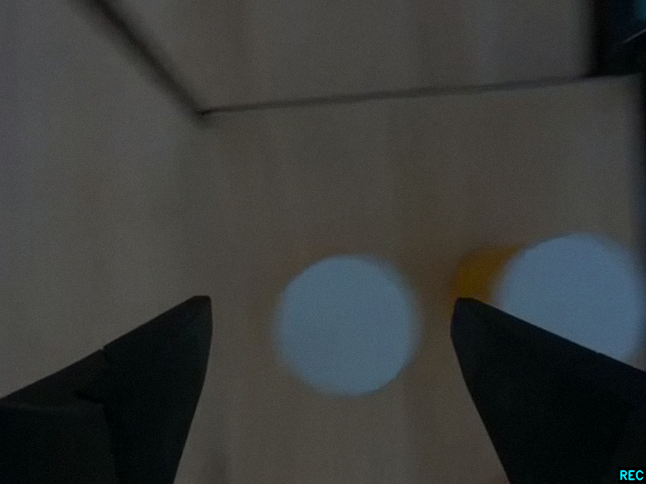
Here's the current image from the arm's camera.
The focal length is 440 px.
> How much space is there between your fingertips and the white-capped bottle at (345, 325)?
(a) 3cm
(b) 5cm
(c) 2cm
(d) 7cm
a
